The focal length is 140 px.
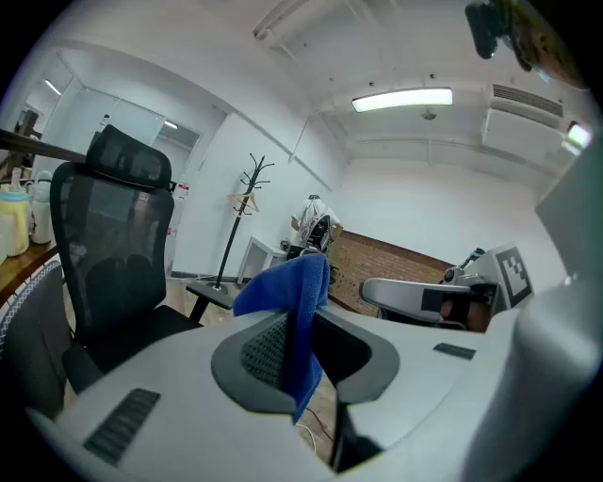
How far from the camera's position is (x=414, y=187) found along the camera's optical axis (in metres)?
2.19

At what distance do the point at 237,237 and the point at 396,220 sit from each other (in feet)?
8.71

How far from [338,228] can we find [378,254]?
112.1cm

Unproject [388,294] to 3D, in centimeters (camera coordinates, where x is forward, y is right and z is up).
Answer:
(11.4, 8.1, -5.1)

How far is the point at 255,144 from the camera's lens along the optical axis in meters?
1.63

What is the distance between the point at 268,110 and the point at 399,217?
2719 mm

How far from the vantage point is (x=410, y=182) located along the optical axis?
223.9cm

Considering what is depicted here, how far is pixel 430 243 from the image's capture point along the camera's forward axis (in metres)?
1.89

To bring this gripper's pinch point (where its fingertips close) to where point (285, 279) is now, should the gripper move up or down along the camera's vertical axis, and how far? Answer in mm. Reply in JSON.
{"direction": "up", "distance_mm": 23}

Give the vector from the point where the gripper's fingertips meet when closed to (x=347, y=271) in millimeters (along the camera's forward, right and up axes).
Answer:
(2535, 909, -584)

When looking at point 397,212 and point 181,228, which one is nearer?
point 181,228

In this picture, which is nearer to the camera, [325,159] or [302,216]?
[302,216]

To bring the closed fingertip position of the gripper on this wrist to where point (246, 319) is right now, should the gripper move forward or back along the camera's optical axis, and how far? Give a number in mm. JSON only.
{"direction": "back", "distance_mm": 32}

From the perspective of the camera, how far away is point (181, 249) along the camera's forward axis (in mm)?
1397

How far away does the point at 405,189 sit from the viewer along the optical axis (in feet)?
7.49

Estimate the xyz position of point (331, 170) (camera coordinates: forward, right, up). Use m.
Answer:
(2.735, 0.646, 1.399)

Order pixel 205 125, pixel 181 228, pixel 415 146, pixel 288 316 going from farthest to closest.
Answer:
1. pixel 205 125
2. pixel 415 146
3. pixel 181 228
4. pixel 288 316

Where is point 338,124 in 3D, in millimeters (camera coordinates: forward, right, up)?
(2224, 736, 2159)

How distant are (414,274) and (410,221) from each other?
0.92m

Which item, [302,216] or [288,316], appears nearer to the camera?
[288,316]

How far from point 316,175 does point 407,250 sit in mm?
2089

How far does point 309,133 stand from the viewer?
2.08 metres

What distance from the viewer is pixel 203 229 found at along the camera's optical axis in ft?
5.00

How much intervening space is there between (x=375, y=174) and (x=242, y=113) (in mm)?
2682

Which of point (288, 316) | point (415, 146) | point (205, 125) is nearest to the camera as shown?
point (288, 316)

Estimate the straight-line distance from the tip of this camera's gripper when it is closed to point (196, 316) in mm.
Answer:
763

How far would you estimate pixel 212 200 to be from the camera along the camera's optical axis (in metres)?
1.50
